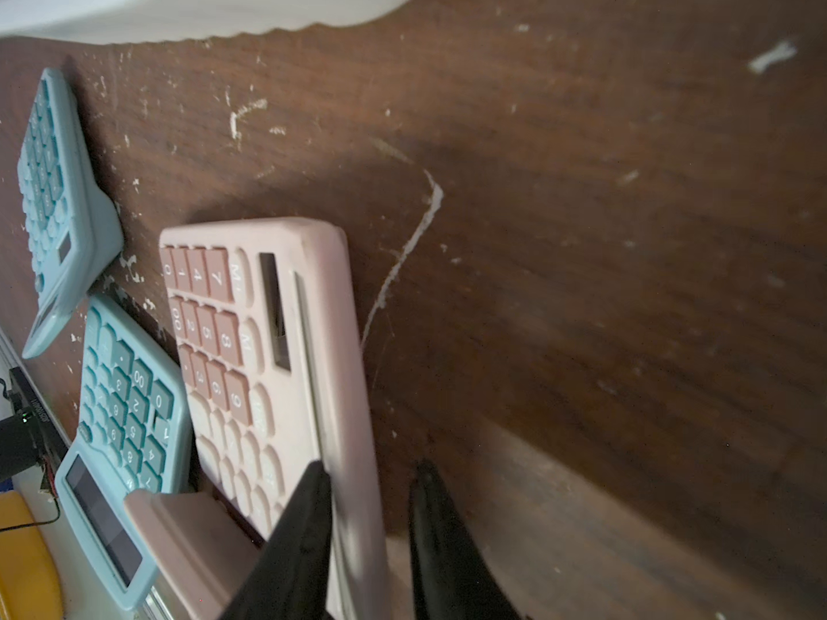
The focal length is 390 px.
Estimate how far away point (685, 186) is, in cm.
7.2
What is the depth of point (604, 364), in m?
0.087
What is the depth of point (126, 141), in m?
0.206
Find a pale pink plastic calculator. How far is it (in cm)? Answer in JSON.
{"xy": [257, 279], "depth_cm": 12.2}
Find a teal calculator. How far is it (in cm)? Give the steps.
Pixel: (131, 446)
Edge pixels: (102, 583), (149, 335)
Span in the image = sqrt((149 - 102)**2 + (583 - 335)**2) = 252 px
Physical span ~ 15.0 cm
Depth = focal length * physical span / span in the image = 390 * 15.0 / 252 = 23.2 cm
